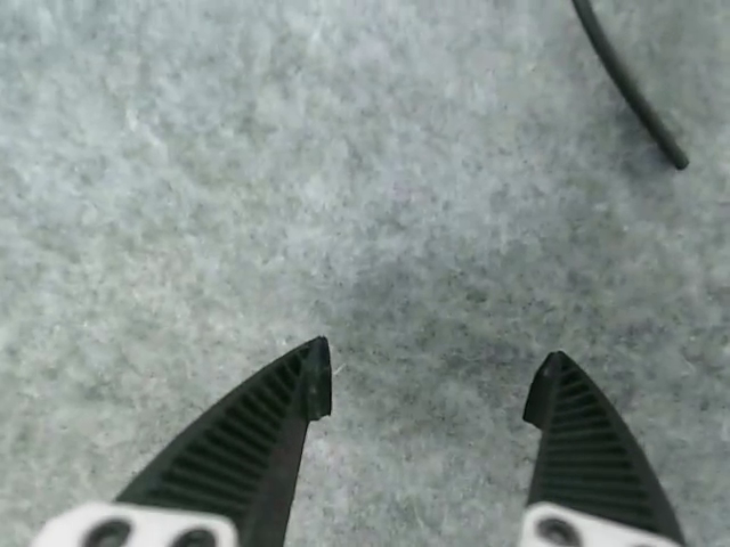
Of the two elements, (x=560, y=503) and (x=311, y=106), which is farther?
(x=311, y=106)

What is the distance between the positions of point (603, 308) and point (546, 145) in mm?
44

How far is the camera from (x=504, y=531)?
14.0cm

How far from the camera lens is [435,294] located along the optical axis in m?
0.13

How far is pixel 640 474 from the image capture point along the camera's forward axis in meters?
0.09

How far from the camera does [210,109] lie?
124mm

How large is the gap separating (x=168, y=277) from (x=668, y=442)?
138 millimetres

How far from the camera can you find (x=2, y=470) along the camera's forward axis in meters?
0.14

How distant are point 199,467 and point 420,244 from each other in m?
0.07

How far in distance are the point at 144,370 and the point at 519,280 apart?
9.9 cm

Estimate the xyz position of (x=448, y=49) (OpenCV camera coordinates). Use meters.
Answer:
(0.018, -0.054, 0.124)

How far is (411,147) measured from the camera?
0.415ft

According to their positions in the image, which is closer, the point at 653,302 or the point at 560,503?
the point at 560,503

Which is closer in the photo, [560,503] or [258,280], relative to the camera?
[560,503]

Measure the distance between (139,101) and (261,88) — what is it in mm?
29

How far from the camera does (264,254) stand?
5.10 inches

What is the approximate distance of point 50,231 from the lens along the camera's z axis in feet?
0.42

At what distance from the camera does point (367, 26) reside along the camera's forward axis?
12.3 cm

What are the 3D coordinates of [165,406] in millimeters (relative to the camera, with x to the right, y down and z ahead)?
(-54, 34, 134)

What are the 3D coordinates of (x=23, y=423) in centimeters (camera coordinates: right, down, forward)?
(-9.2, 3.9, 13.4)
